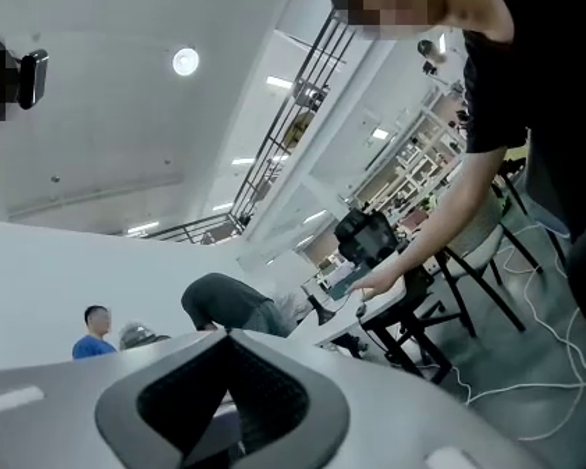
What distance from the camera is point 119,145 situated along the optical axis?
11.732ft

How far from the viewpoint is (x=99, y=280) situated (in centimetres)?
167.2

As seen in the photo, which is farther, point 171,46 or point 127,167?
point 127,167

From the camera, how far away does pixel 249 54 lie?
3.825 m

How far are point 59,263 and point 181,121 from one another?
426.8 cm

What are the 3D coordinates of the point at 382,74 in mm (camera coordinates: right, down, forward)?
(1472, -2345, 2750)

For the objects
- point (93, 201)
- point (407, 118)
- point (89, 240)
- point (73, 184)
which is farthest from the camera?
point (93, 201)

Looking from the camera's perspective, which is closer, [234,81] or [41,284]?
[41,284]

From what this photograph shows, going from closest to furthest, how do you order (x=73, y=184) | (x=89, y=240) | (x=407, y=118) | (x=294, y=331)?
1. (x=294, y=331)
2. (x=89, y=240)
3. (x=407, y=118)
4. (x=73, y=184)

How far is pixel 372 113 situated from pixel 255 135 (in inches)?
143.33

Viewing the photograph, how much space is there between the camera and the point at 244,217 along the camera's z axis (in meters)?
5.586

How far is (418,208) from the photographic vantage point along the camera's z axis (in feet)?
11.091

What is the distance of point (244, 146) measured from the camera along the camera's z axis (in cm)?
610.0

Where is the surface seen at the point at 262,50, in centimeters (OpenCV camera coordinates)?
(-43.9, -409.1, 378.1)

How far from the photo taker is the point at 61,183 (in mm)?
2955

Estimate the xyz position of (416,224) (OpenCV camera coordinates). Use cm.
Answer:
(205.2, -14.7, 343.1)

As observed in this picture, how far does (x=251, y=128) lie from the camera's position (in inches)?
223.88

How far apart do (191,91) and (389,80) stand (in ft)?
13.201

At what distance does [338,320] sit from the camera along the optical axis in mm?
795

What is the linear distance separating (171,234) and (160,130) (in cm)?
264.7

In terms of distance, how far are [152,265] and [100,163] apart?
3720 mm

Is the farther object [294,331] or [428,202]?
[428,202]

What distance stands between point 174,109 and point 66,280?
4325mm
